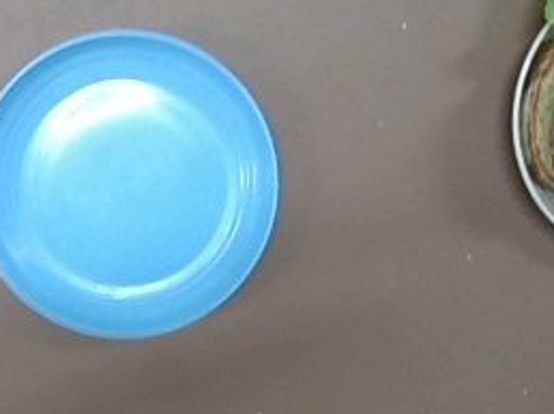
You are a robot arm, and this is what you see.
Prompt: For this image, determine the depth of point (11, 127). In meters, please.
Response: 0.52

Prompt: For this image, determine the depth of point (198, 5). In meters, please.
Response: 0.55

Prompt: For this image, determine the depth of point (378, 67). In meters, please.
Response: 0.58

Prompt: For this image, determine the depth of point (512, 301). In meters, please.
Response: 0.62

Prompt: For this image, determine the depth of point (99, 237). In meters, please.
Response: 0.54

Prompt: For this image, determine the depth of point (327, 11). In meters, please.
Response: 0.57

Prompt: Would point (162, 138) be more than 0.4 m from the camera in this shot? (Y/N)
Response: Y

